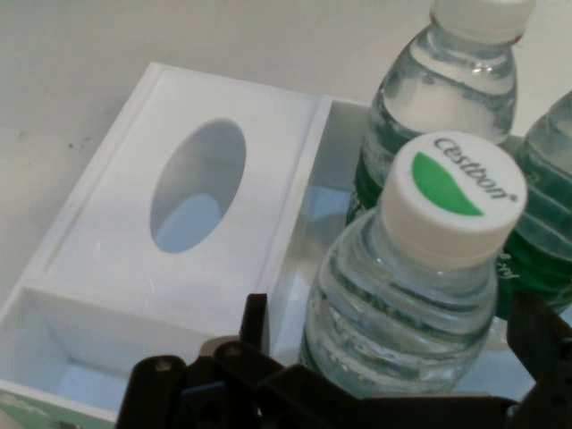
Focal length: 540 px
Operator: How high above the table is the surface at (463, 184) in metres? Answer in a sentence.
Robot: Relative to the table, the height of the surface at (463, 184) is 0.190 m.
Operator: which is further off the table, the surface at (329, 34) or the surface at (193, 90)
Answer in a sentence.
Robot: Of the surface at (329, 34) and the surface at (193, 90), the surface at (193, 90) is higher.
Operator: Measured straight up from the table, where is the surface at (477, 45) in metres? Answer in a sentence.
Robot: Relative to the table, the height of the surface at (477, 45) is 0.169 m.
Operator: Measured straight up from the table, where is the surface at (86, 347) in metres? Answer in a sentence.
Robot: The surface at (86, 347) is 0.030 m above the table.
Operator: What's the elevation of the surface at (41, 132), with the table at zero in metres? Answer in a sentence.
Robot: The surface at (41, 132) is 0.000 m above the table.
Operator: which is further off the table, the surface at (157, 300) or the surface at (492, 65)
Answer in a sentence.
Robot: Of the surface at (157, 300) and the surface at (492, 65), the surface at (492, 65) is higher.
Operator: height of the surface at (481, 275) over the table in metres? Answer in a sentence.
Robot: Relative to the table, the height of the surface at (481, 275) is 0.164 m.
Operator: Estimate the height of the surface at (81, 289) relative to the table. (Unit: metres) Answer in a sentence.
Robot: Relative to the table, the height of the surface at (81, 289) is 0.078 m.
